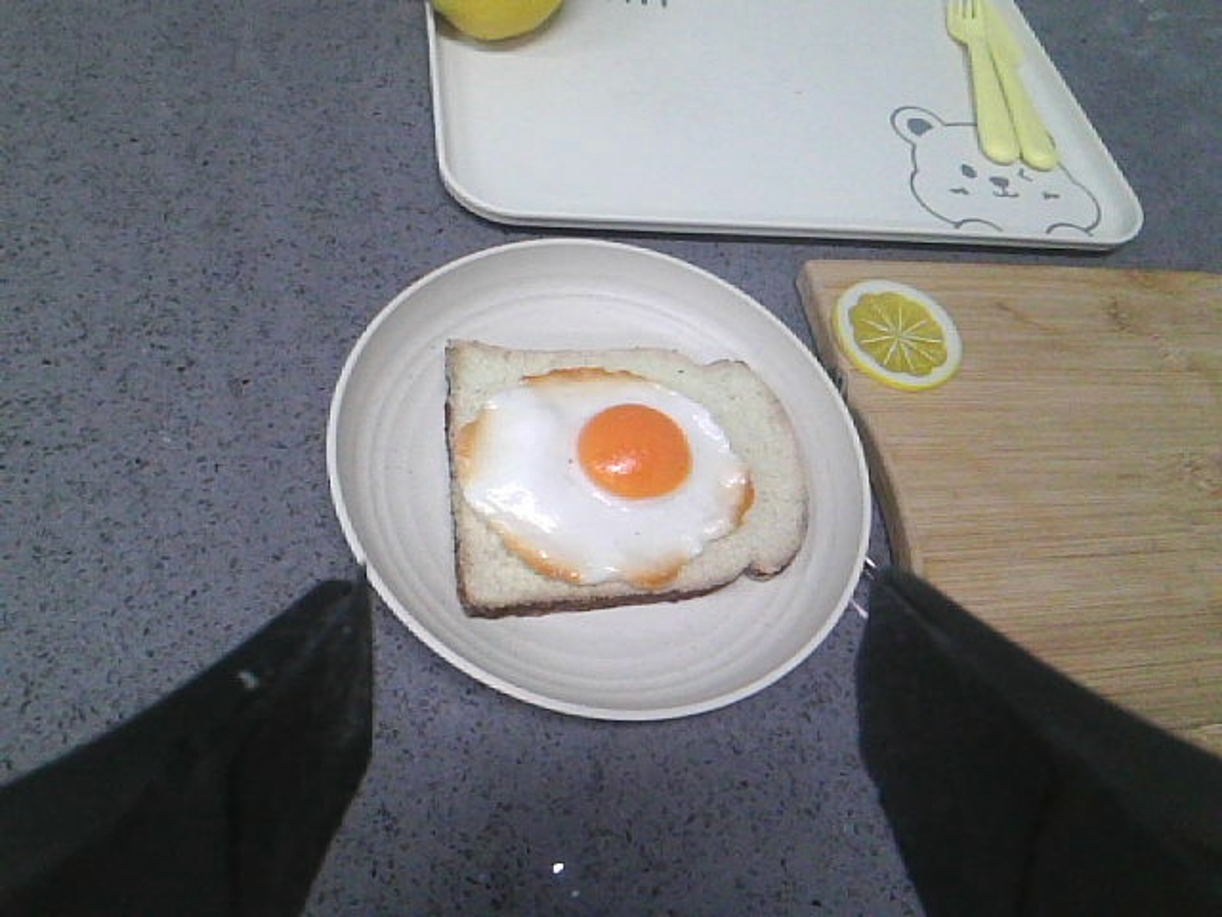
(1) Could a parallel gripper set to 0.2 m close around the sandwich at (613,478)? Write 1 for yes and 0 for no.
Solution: 1
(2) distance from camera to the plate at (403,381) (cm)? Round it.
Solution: 35 cm
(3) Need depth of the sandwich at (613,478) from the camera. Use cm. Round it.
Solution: 33 cm
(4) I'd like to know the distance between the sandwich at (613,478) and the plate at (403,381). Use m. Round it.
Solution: 0.09 m
